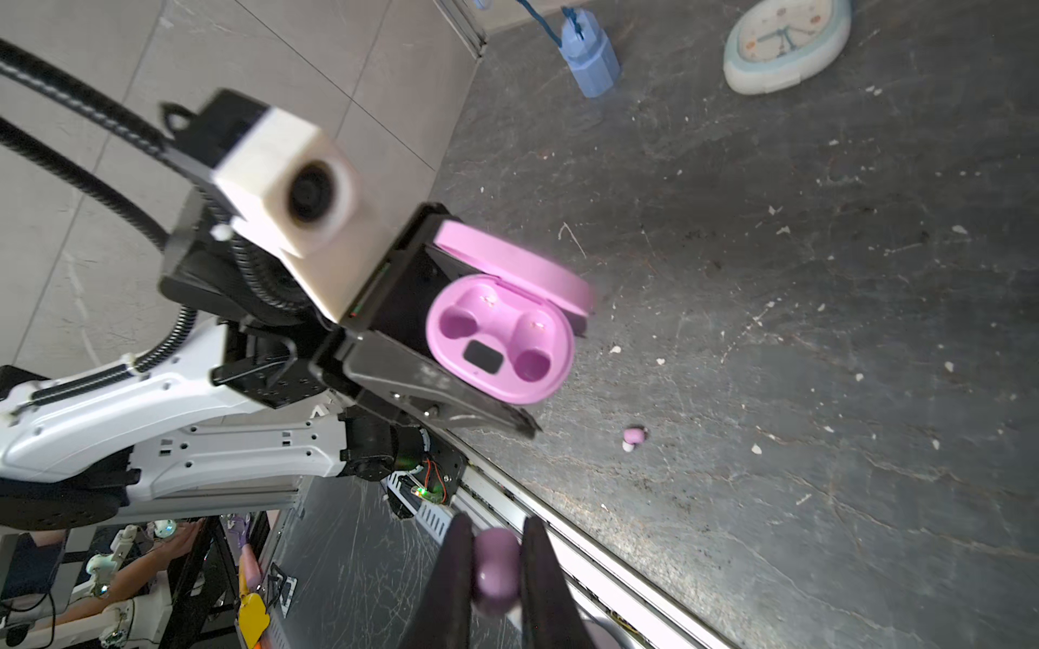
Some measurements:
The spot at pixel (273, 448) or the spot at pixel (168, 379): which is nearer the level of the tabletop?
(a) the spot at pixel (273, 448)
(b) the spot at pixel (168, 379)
a

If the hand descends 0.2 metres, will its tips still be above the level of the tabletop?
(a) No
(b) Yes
b

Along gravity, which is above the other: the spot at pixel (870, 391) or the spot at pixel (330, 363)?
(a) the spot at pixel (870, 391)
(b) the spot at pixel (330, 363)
b

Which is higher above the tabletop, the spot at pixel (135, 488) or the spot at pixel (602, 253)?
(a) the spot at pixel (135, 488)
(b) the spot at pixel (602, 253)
a

